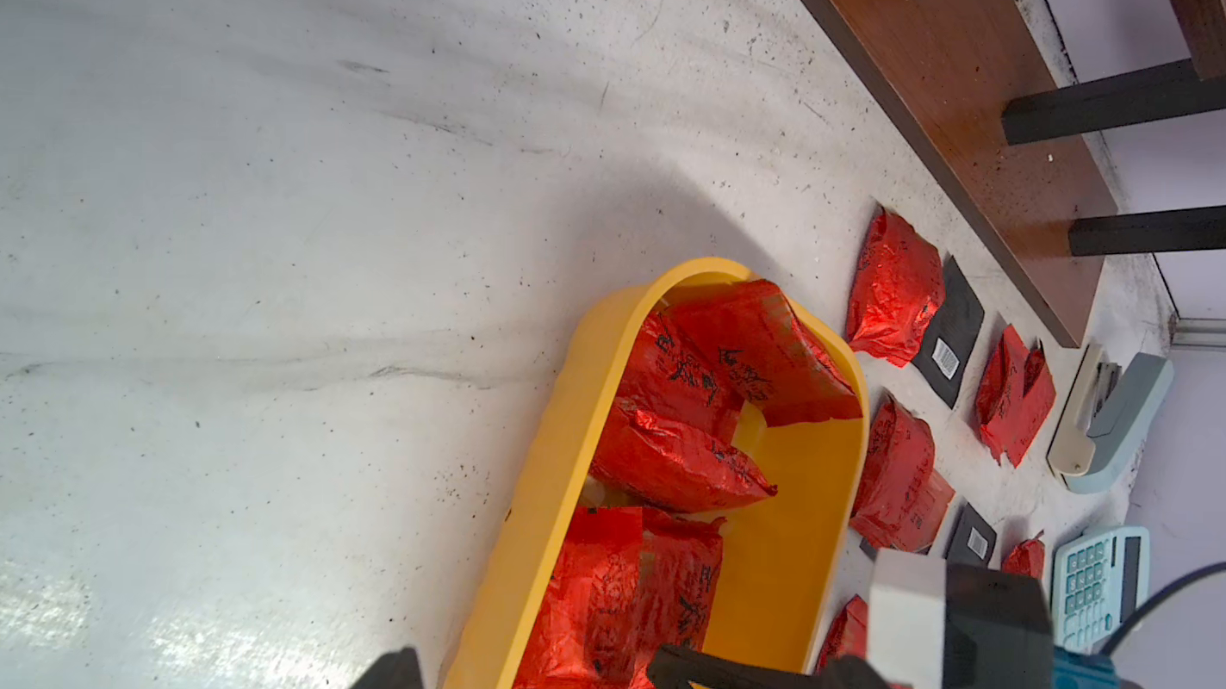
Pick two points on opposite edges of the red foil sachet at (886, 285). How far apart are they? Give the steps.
True size ≈ 5.9 cm
Opposite edges: (855, 274), (941, 305)
Size in pixels = √((941 − 855)² + (305 − 274)²) = 91 px
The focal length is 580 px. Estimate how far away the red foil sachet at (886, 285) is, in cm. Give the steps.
Depth = focal length × true size ÷ size in pixels = 580 × 5.9 ÷ 91 = 37.6 cm
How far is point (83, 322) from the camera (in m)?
0.180
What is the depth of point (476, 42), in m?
0.240
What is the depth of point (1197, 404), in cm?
76.0
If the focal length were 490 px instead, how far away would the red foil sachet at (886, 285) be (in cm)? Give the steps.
Depth = focal length × true size ÷ size in pixels = 490 × 5.9 ÷ 91 = 31.8 cm
